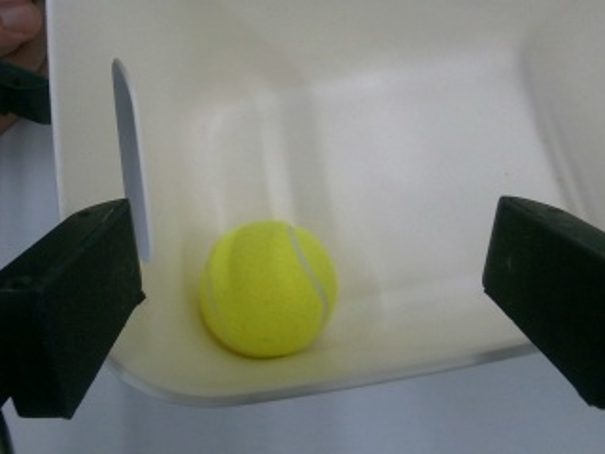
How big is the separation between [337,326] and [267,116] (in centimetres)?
13.8

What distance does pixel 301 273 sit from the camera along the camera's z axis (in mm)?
192

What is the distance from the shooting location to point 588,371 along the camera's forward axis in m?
0.074

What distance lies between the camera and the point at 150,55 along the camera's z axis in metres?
0.188

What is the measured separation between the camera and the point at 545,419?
224mm

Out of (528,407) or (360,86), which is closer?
(528,407)

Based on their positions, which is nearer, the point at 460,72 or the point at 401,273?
the point at 401,273

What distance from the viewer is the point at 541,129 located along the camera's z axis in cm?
26.6

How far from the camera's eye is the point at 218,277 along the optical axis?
0.190 m

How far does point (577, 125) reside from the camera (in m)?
0.252

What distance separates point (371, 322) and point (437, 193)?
0.089 metres

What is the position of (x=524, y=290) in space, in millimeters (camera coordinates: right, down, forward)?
(48, 14, 90)

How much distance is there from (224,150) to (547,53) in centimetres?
21.1

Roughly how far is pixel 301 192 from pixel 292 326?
0.094m

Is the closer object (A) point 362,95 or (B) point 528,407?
(B) point 528,407

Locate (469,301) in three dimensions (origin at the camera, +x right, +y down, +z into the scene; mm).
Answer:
(93, 42, 233)

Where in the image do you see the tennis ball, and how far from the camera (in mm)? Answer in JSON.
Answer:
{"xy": [269, 288], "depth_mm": 187}

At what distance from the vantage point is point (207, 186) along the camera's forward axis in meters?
0.249
